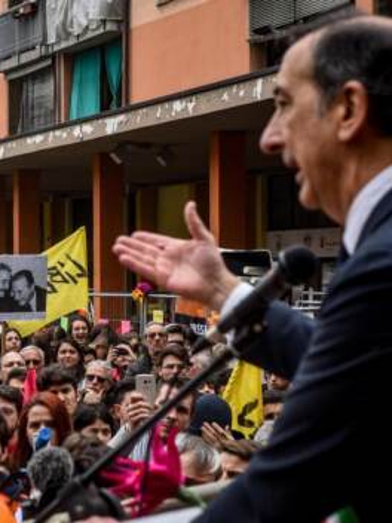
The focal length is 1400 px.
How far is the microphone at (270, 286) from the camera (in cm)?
260.4
